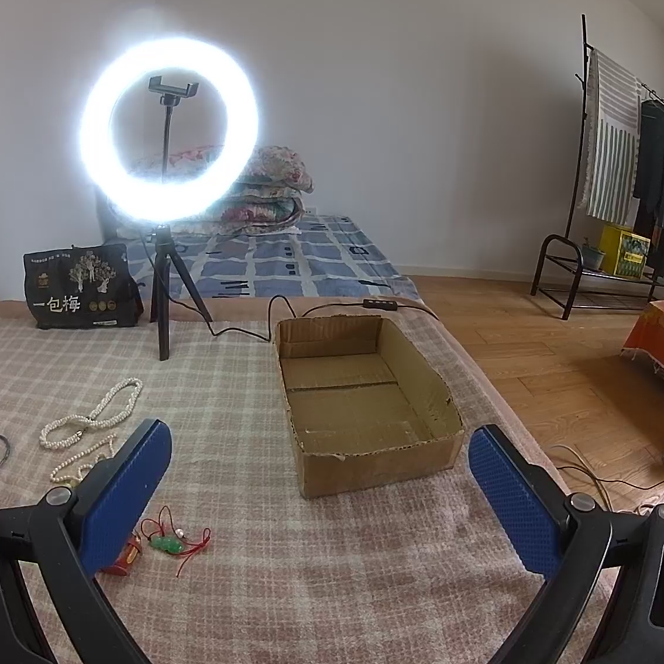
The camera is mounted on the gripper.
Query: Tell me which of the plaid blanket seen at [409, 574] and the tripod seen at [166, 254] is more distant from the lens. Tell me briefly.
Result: That's the tripod.
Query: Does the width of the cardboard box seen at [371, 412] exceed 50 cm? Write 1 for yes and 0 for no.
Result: 0
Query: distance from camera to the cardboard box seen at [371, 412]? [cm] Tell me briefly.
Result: Its depth is about 42.5 cm.
